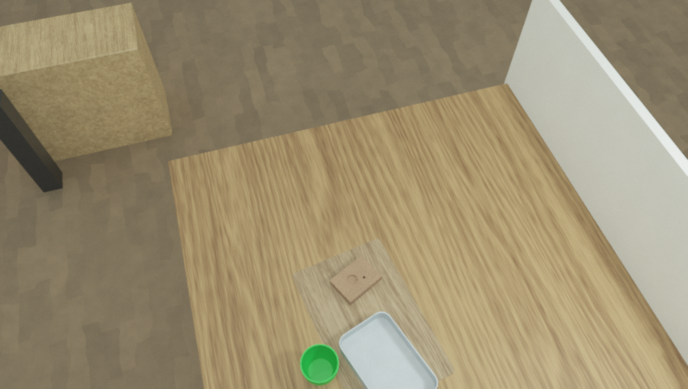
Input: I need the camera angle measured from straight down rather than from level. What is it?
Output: 33°
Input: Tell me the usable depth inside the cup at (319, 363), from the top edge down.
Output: 4.9 centimetres
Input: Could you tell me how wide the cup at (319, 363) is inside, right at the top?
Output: 6.4 centimetres
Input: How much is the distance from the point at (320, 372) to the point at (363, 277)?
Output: 20.5 centimetres
